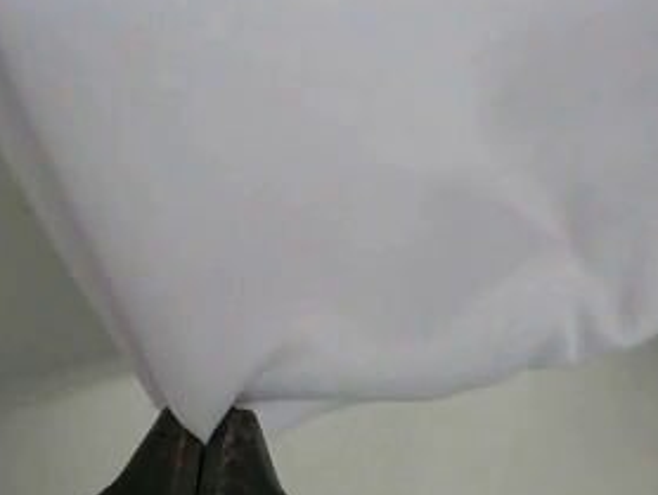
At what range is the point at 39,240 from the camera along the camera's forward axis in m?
0.21

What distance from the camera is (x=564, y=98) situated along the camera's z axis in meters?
0.26

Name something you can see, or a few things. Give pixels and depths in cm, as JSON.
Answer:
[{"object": "cloth", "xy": [453, 100], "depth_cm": 24.9}]

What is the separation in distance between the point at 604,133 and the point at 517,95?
2.7 centimetres

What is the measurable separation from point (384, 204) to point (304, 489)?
3.81 inches

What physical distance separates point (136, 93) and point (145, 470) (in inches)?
4.68

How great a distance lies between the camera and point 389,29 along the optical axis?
0.24m

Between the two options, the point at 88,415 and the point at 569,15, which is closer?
the point at 88,415

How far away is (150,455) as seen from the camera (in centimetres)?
11.5

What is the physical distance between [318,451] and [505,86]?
118 mm

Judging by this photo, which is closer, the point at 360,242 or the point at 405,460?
the point at 360,242

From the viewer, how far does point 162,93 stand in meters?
0.21

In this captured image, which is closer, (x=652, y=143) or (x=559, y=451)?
(x=652, y=143)

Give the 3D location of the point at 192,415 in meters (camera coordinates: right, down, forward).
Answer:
(-0.020, 0.025, 0.133)

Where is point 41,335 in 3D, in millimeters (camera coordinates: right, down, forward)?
(-70, 21, 222)

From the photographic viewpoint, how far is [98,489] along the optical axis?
0.24m

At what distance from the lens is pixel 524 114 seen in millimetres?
257

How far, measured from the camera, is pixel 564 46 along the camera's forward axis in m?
0.26
